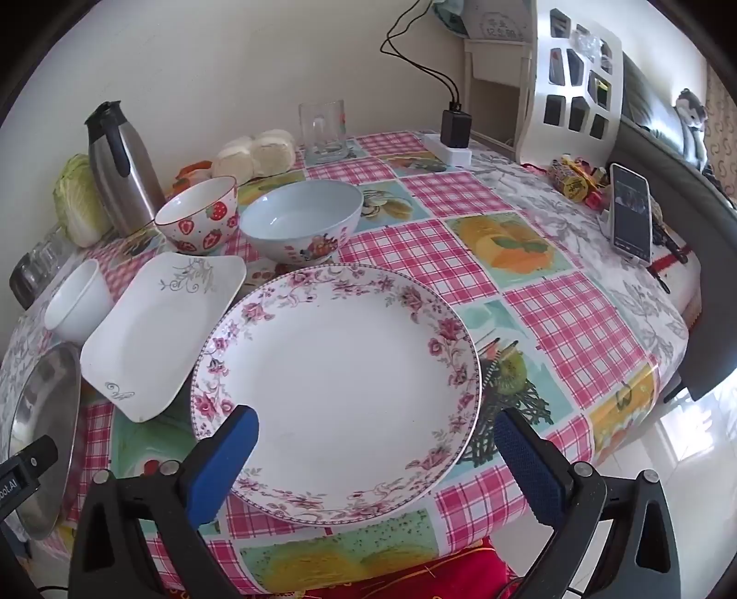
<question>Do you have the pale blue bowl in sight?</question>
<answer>yes</answer>
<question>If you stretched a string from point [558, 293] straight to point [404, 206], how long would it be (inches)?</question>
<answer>8</answer>
